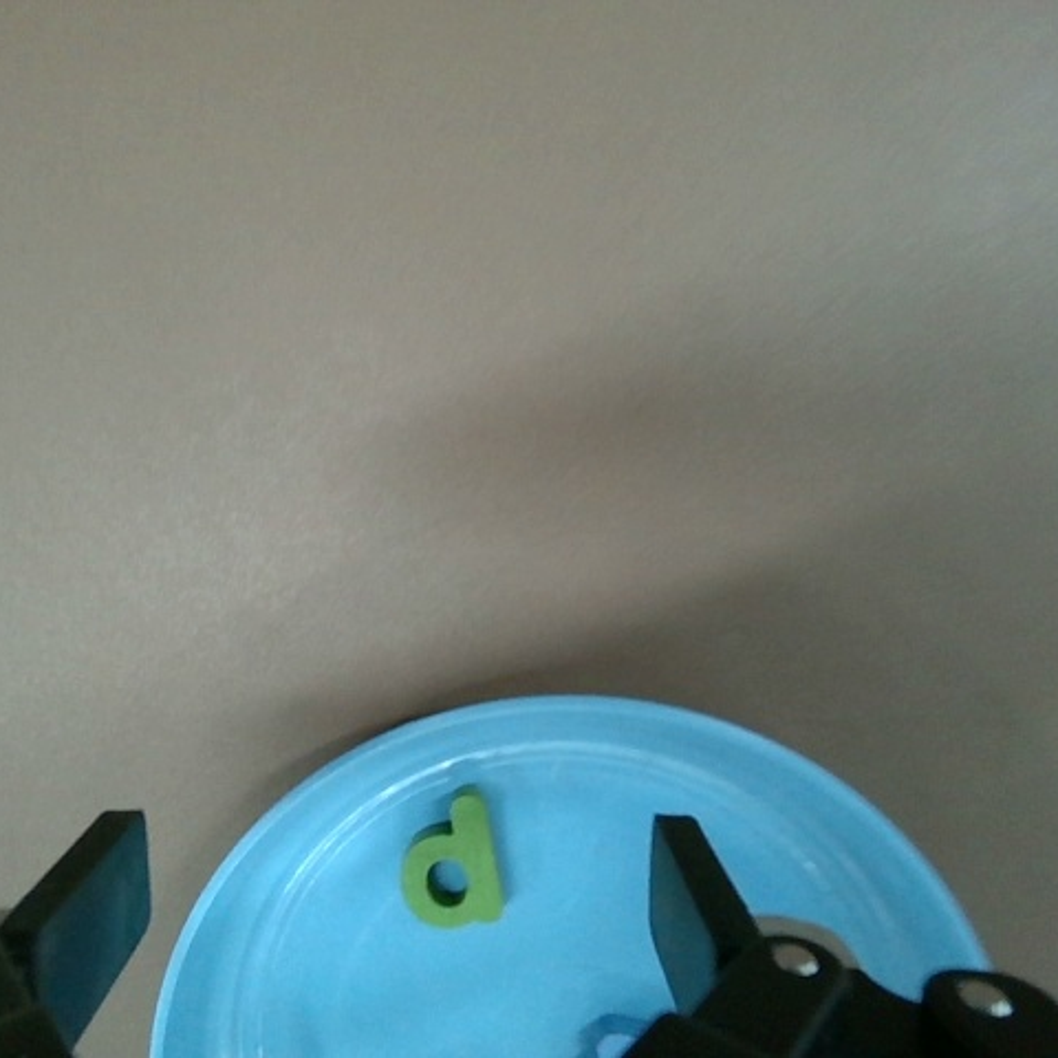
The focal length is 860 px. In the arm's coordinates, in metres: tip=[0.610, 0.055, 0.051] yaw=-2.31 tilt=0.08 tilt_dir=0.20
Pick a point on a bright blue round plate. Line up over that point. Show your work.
Bright blue round plate: pixel (305, 957)
Spot straight below the gripper: (423, 782)
Gap right in the picture ≈ -0.032 m
Gap up in the picture ≈ -0.048 m
Picture right, in the arm's axes = (cos(yaw), sin(yaw)) = (cos(-2.31), sin(-2.31)) = (-0.674, -0.739)
Picture up, in the arm's axes = (-sin(yaw), cos(yaw)) = (0.739, -0.674)
Move = gap right * picture right + gap up * picture up = -0.032 * (-0.674, -0.739) + (-0.048) * (0.739, -0.674) = (-0.014, 0.056) m
Goal = tip + move = (0.610, 0.055) + (-0.014, 0.056) = (0.596, 0.111) m
Length of the move = sqrt((-0.014)^2 + 0.056^2) = 0.058 m
Lined up already (within 0.02 m)? 0.058 >= 0.02, so no
